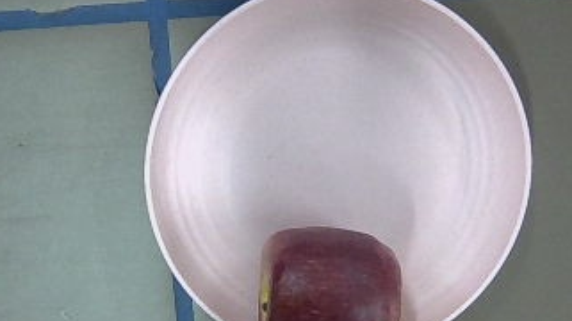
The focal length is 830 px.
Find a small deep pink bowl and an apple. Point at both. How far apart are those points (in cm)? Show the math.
Small deep pink bowl: at (341, 102), depth ~ 44.3 cm
Apple: at (328, 280), depth ~ 38.6 cm
Offset in the image plane ~ 9.1 cm
Depth offset = 44.3 - 38.6 = 5.7 cm
Straight-line distance = sqrt(offset in the image plane**2 + depth offset**2) = sqrt(9.1**2 + 5.7**2) = 10.7 cm
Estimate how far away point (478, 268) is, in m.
0.45
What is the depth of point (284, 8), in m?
0.41
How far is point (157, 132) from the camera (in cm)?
42.0
